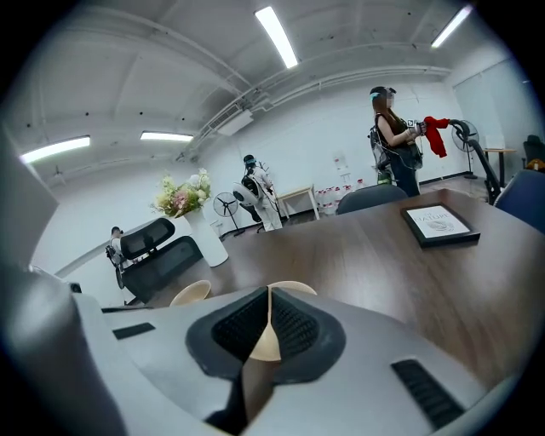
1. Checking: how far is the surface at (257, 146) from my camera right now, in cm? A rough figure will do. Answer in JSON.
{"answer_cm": 306}
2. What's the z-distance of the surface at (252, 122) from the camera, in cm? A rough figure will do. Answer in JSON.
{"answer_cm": 286}
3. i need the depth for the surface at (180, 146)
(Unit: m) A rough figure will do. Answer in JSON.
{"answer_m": 2.80}
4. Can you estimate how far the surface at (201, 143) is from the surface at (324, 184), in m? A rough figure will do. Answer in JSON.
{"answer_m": 3.75}
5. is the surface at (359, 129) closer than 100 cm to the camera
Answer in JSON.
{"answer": false}
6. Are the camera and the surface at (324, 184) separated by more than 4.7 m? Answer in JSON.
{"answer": false}
